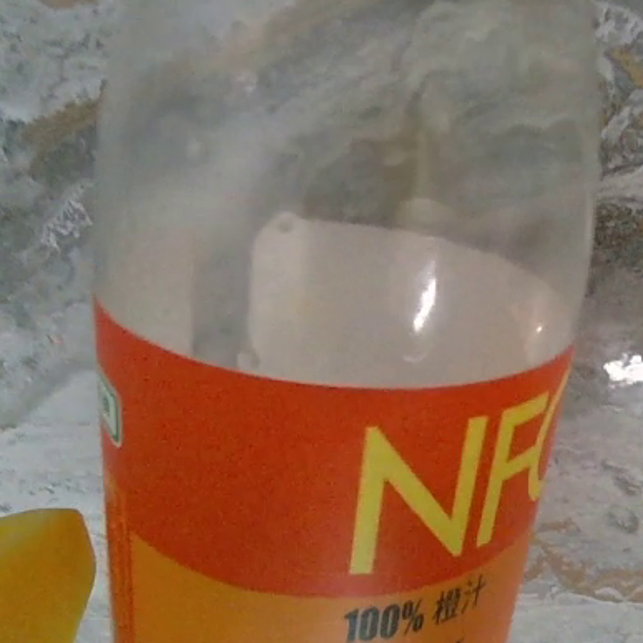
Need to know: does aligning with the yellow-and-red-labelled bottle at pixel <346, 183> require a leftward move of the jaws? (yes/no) yes
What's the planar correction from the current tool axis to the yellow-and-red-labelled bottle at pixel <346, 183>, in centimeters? left by 1.1, up by 4.4
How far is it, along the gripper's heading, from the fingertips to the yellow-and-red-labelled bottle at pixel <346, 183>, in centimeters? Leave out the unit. 3.3
